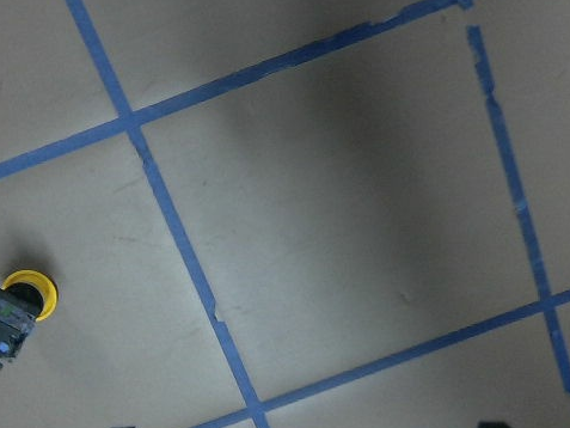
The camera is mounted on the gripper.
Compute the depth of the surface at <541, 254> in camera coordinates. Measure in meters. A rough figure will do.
Roughly 0.38m.
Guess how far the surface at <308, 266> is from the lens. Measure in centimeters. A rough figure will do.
The surface at <308, 266> sits about 36cm away.
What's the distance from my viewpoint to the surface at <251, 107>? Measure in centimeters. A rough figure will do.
Close to 34cm.
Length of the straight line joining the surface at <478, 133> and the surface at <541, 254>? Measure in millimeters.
roughly 94mm
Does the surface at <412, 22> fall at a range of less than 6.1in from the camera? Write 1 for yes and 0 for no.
0
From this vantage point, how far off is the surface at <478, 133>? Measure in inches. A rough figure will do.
About 14in from the camera.
